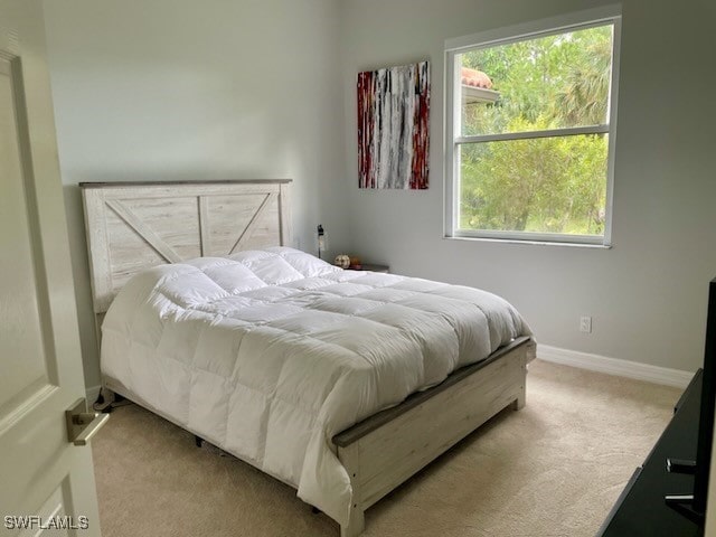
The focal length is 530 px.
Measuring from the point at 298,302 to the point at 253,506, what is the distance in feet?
3.63

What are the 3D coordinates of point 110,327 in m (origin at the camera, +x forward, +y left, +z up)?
(3.22, 1.49, -0.35)

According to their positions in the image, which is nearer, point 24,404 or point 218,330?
point 24,404

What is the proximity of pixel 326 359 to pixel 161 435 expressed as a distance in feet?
4.42

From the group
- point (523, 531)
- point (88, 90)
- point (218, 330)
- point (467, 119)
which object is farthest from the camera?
point (467, 119)

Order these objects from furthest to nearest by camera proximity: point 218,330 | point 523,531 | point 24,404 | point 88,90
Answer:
point 88,90 > point 218,330 > point 523,531 > point 24,404

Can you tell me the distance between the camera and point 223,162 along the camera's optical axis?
161 inches

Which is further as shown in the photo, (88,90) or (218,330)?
(88,90)

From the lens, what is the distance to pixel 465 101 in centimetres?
434

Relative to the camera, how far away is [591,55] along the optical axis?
366 cm

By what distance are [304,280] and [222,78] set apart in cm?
170

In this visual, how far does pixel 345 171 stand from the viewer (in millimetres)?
5090

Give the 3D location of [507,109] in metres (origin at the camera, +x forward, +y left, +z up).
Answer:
(4.12, -1.15, 1.23)

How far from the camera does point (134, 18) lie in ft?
11.4

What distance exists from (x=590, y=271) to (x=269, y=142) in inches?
105

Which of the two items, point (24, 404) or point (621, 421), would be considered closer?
point (24, 404)

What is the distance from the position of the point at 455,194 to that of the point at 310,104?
4.94 ft

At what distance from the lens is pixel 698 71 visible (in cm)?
322

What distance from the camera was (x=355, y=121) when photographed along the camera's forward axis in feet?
16.3

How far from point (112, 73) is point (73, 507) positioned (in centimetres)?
306

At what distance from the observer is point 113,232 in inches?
132

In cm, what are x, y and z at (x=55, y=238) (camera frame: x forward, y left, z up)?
(102, 58, 6)

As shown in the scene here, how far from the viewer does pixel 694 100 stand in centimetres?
325
